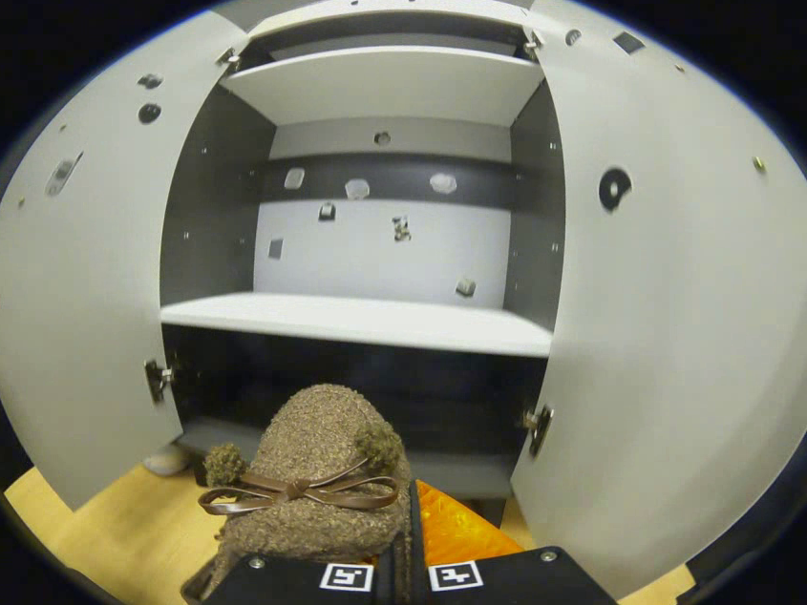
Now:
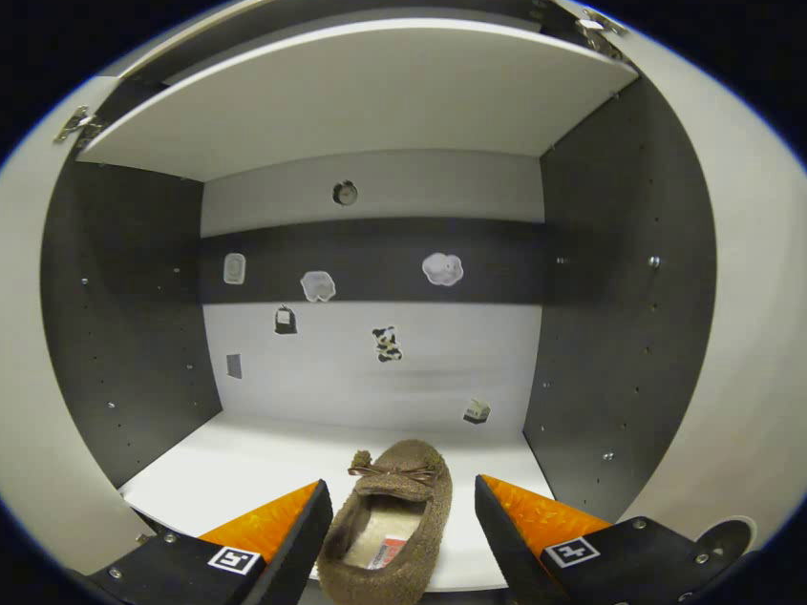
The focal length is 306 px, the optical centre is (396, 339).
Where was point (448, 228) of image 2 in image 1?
[448, 161]
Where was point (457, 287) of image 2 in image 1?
[453, 194]
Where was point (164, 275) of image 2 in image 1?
[243, 171]
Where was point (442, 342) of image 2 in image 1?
[440, 230]
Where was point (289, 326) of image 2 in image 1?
[330, 216]
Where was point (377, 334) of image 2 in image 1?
[395, 221]
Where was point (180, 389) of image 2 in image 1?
[229, 257]
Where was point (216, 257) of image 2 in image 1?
[279, 171]
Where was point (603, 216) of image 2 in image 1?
[534, 139]
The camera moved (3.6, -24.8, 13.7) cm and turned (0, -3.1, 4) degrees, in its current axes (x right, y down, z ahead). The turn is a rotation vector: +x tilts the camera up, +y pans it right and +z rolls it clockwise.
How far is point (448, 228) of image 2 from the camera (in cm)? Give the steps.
In image 1: (448, 161)
Lens distortion: too large to triangulate
Depth ≈ 36.9 cm
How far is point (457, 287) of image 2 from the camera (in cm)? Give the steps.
In image 1: (453, 194)
Lens distortion: too large to triangulate
Depth ≈ 38.9 cm
